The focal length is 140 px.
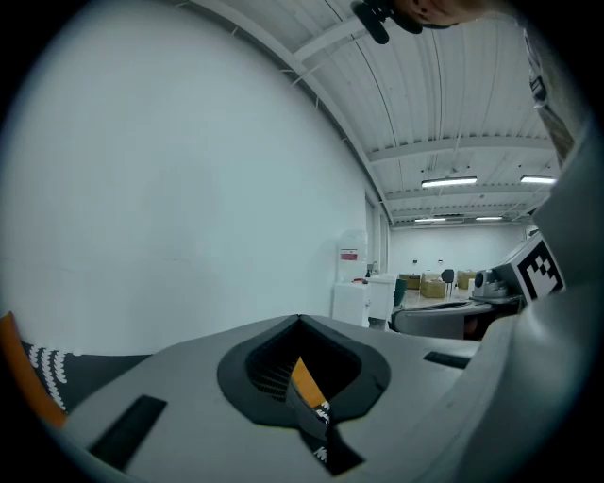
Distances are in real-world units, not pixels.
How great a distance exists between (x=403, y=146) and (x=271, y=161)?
2.331m

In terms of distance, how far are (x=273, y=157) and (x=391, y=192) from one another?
3899 millimetres

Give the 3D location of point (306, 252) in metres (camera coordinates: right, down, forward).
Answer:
(0.028, 0.075, 1.051)

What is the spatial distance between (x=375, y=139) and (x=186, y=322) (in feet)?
9.461

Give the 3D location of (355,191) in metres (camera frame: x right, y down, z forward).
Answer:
(0.813, -0.791, 2.049)

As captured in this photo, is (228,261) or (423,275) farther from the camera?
(423,275)

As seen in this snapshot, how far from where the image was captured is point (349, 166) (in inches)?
76.02

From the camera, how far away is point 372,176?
2.542 metres

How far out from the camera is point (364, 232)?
126.7 cm

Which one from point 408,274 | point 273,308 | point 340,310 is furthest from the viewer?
point 408,274

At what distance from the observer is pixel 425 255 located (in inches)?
176.76

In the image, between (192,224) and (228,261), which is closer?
(192,224)

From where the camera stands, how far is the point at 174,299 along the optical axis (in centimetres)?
41.3

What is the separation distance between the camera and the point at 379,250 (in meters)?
3.532

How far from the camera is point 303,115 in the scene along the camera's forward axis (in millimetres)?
1097

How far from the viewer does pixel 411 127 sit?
4.638 ft

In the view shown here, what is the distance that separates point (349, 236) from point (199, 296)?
4.057ft

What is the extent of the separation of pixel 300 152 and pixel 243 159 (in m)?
0.565

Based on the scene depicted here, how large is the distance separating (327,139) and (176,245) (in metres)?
1.739

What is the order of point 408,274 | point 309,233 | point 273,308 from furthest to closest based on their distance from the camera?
point 408,274 > point 309,233 > point 273,308

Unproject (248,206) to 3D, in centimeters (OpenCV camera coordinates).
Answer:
(-27.8, -18.7, 69.9)

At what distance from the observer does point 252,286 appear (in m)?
0.694
